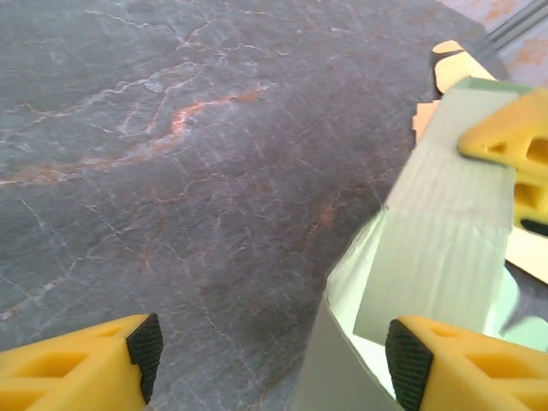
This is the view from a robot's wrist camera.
is the gripper right of the tan cardboard blank at <527, 247> no
camera to the tan cardboard blank at <527, 247> distance pls
I need it in centimeters. Round it. 35 cm
